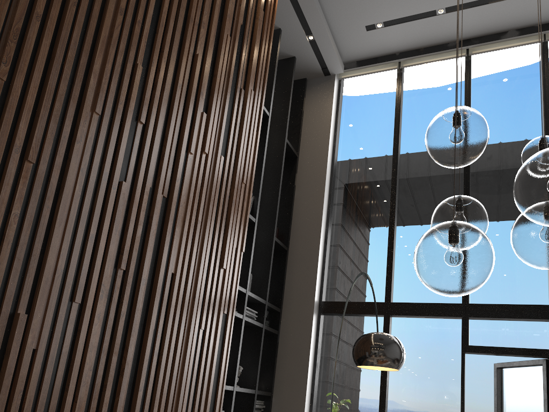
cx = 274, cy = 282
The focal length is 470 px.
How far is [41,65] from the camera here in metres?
2.52

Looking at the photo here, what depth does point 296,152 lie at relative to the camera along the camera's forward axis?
6.43 metres

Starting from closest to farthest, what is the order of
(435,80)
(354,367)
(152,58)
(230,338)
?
(152,58) < (230,338) < (354,367) < (435,80)

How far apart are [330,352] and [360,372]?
44 cm

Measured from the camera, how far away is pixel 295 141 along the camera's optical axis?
649 centimetres

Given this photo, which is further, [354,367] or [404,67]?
[404,67]

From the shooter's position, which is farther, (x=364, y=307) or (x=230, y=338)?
(x=364, y=307)

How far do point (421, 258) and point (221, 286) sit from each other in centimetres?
296

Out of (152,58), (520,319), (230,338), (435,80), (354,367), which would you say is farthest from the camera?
(435,80)

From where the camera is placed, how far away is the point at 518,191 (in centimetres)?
141

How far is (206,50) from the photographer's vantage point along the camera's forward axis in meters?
4.04

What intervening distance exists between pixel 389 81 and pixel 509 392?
14.2 feet

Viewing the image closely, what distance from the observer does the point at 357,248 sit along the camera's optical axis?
6028mm

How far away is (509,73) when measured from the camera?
5.85m

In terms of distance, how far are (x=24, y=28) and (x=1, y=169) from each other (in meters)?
0.78

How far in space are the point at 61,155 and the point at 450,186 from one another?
4.60 m

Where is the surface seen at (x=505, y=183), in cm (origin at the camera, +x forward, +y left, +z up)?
(550, -271, 116)

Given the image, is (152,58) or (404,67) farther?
(404,67)

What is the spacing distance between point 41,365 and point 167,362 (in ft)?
3.65

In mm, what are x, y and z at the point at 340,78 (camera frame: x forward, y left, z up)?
(6670, -941, 2896)

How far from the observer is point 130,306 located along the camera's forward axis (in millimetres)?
3191

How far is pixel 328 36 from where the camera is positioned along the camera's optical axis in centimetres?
593

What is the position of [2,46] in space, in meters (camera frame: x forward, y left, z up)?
(2.34, 1.36, 1.18)
